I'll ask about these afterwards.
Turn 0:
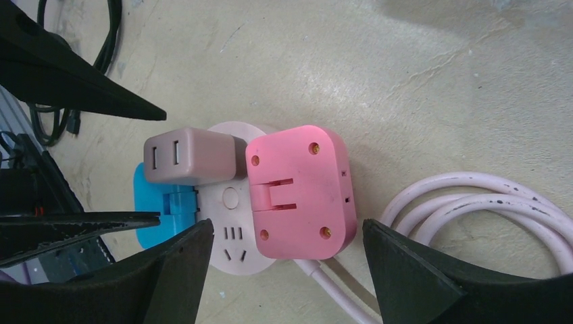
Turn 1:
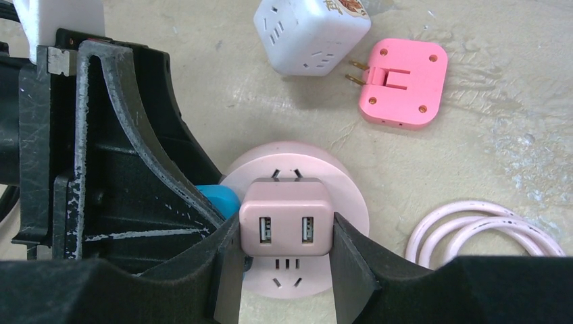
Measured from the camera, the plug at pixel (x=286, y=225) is 12.2 cm away.
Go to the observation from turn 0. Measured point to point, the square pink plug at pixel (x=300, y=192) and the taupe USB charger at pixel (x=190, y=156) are 5.7 cm apart.
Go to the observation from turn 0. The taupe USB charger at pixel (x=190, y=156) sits 14.4 cm from the camera.
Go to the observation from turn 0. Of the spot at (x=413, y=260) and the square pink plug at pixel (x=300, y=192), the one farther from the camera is the square pink plug at pixel (x=300, y=192).
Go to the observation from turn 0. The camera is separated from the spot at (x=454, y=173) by 14.7 cm.
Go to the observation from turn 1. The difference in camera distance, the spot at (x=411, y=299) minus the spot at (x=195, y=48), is -22.9 cm.
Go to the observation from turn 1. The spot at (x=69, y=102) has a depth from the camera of 11.3 cm.
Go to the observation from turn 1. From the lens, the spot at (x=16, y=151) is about 11.7 cm away.
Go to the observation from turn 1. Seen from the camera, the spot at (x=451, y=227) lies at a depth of 20.4 cm.
